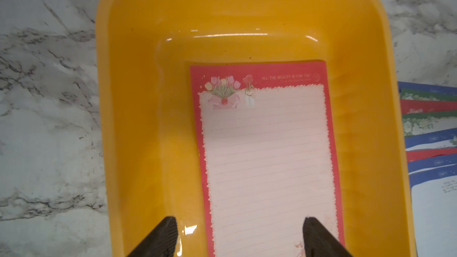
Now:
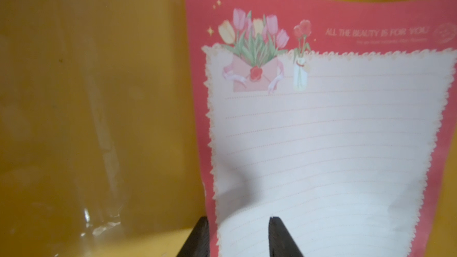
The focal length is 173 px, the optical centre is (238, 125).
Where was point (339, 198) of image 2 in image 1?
[299, 162]
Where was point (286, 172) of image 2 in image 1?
[261, 143]
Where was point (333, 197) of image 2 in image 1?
[295, 161]
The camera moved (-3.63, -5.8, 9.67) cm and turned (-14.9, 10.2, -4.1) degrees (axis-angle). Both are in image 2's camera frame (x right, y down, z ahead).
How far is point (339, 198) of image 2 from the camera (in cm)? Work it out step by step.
Match in image 1: (299, 162)
Lens distortion: small, but non-square pixels can throw off triangulation
Depth ≈ 11.9 cm
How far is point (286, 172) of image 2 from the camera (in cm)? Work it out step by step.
Match in image 1: (261, 143)
Lens distortion: small
Without the rotation = (261, 143) rotated by (14.9, -10.2, 4.1) degrees = (230, 98)
Parallax in y = 98 − 172 = -74 px
Pixels from centre = 98 − 125 = -27 px
Depth = (focal length × move down − pixels from centre × move ahead) ÷ parallax = (173 × (-5.8) − (-27) × 9.67) ÷ (-74) = (-1003.4 − (-261.09)) ÷ (-74) = -742.31 ÷ (-74) = 10.0 cm
